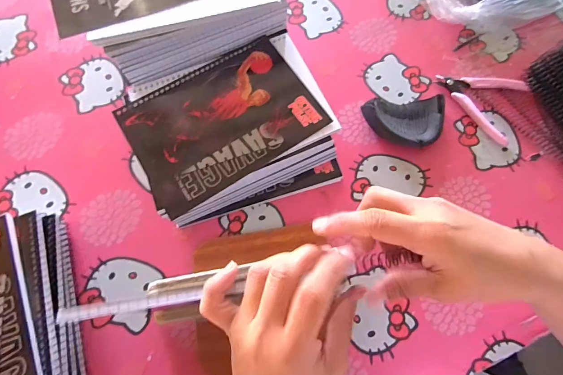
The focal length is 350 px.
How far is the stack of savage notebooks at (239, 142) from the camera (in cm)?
41.5
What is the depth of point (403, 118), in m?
0.43
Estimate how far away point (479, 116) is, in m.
0.46
